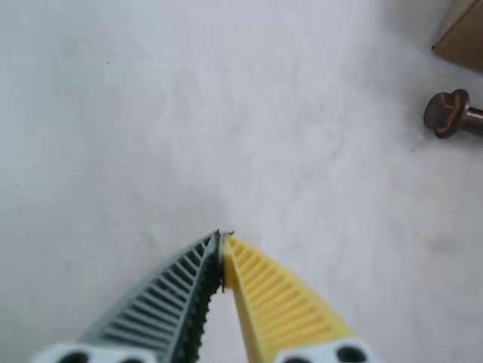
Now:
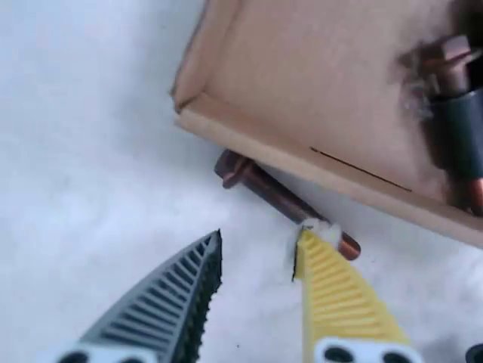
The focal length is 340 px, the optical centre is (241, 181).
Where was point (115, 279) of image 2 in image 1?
[344, 209]
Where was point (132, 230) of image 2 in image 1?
[363, 157]
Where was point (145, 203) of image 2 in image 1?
[376, 131]
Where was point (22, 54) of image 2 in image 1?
[277, 11]
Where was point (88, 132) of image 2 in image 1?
[326, 68]
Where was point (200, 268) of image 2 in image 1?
on the gripper
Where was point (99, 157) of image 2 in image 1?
[334, 89]
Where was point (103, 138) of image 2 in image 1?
[339, 73]
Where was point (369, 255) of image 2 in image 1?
out of view
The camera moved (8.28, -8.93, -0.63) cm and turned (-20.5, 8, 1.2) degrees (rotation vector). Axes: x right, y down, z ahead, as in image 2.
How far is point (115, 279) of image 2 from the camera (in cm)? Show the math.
Match in image 1: (344, 209)
Lens distortion: small
Corrected for the turn = (344, 209) rotated by (20.5, -8, -1.2) degrees = (296, 84)
Parallax in y = 84 − 279 = -195 px
Pixels from centre = 84 − 181 = -97 px
Depth = (focal length × move down − pixels from centre × move ahead) / parallax = (340 × (-8.93) − (-97) × (-0.63)) / (-195) = (-3036.2 − 61.11) / (-195) = -3097.31 / (-195) = 15.9 cm
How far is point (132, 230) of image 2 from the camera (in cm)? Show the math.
Match in image 1: (363, 157)
Lens distortion: small
Corrected for the turn = (363, 157) rotated by (20.5, -8, -1.2) degrees = (318, 27)
Parallax in y = 27 − 230 = -203 px
Pixels from centre = 27 − 181 = -154 px
Depth = (focal length × move down − pixels from centre × move ahead) / parallax = (340 × (-8.93) − (-154) × (-0.63)) / (-203) = (-3036.2 − 97.02) / (-203) = -3133.22 / (-203) = 15.4 cm
